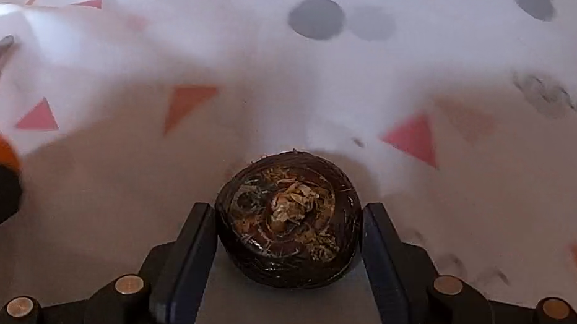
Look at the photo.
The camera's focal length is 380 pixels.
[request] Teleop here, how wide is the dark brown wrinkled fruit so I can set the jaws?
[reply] ~4.4 centimetres
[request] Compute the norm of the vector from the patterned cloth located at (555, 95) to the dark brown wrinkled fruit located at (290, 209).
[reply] ~14.8 centimetres
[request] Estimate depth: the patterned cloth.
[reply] ~15.7 centimetres
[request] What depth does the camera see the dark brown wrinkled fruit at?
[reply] ~10.6 centimetres
